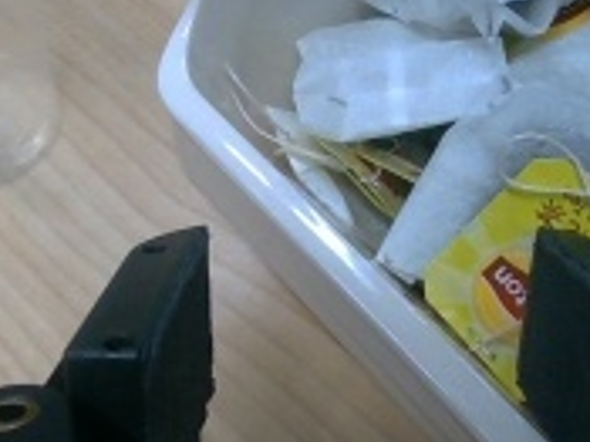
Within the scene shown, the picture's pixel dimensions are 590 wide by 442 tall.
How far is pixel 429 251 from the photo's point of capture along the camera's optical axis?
0.412 ft

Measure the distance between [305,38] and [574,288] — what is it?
8.6 centimetres

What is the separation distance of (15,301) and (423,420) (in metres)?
0.10

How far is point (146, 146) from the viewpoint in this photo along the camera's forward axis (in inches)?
7.96

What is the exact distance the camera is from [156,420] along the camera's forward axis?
0.242 feet

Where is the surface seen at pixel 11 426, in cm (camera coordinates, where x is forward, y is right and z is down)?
(6.5, -2.6, 1.9)

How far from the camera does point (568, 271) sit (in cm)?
8.6

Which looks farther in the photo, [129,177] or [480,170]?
[129,177]

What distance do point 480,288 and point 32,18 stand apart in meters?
0.12

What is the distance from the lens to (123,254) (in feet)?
0.59

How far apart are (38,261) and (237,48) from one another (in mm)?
77

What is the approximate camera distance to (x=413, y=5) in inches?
5.77

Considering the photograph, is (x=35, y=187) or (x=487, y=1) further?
(x=35, y=187)

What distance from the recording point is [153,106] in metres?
0.21

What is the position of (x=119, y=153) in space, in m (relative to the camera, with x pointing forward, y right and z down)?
(0.200, -0.047, -0.018)

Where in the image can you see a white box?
(247, 133)

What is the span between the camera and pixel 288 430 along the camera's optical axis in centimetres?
15.4

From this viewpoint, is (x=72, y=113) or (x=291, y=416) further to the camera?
(x=72, y=113)
